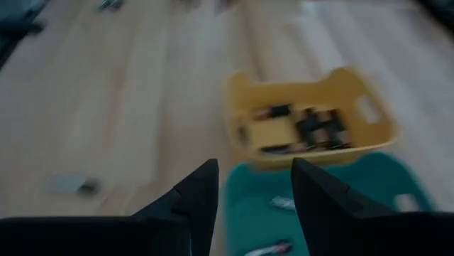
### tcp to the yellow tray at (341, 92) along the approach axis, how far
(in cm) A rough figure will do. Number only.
17

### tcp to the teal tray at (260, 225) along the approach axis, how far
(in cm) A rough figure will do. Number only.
7

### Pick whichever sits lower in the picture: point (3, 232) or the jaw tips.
point (3, 232)

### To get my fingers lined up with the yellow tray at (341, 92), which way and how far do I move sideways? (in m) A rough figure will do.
0.12 right

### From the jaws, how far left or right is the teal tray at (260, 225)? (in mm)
17 right

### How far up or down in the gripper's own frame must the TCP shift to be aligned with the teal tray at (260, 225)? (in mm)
96 down

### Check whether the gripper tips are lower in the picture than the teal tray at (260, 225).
no

